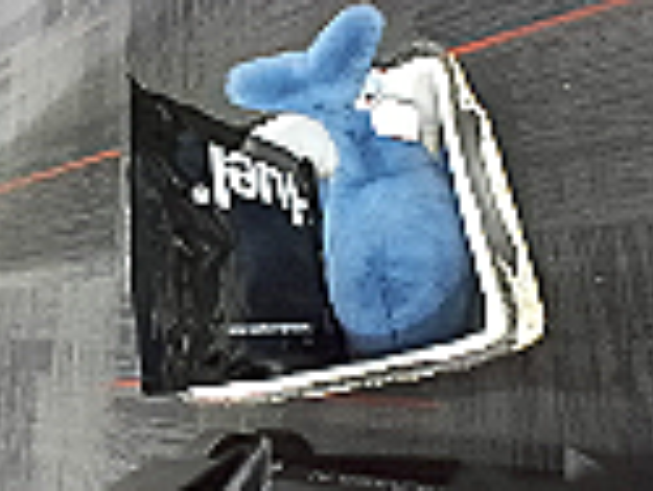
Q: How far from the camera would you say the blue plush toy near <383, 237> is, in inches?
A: 18 in.
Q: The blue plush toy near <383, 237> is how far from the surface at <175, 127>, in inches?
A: Somewhere around 9 in.
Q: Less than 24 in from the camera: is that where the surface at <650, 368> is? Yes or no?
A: Yes.
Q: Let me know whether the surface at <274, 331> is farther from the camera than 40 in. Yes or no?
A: No.
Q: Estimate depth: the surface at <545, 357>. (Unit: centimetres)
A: Around 49 cm.
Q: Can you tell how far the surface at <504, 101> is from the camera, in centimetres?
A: I'd say 55 cm.
